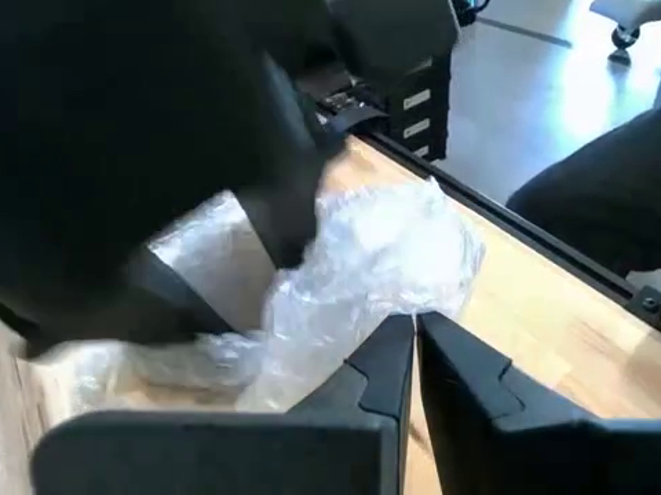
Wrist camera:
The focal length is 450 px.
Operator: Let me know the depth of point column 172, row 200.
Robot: 7.4 centimetres
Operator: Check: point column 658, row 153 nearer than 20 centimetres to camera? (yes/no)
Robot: no
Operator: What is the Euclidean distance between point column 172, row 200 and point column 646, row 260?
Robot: 59.7 centimetres
